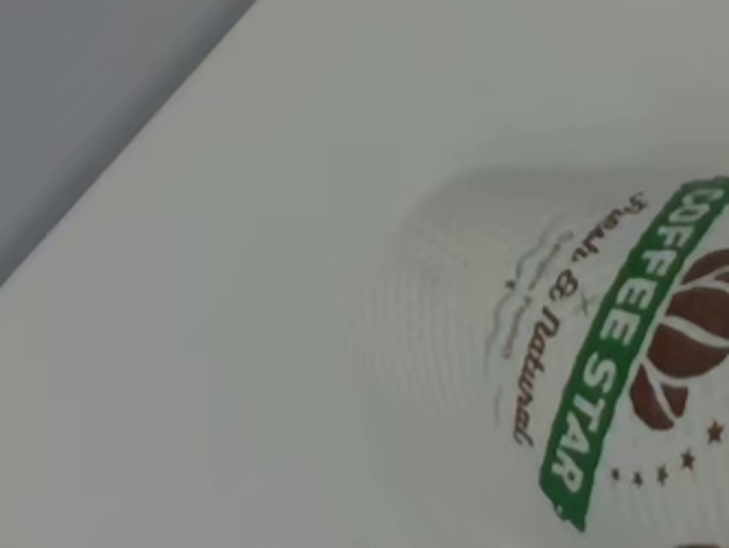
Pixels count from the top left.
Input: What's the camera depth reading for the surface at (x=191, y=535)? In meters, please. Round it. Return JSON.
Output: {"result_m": 0.34}
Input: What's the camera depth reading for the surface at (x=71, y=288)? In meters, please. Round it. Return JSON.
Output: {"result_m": 0.40}
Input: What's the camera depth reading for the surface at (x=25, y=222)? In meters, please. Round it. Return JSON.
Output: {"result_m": 0.44}
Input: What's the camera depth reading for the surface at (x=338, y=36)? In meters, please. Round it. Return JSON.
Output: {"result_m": 0.37}
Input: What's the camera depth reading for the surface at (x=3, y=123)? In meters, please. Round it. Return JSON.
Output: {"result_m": 0.41}
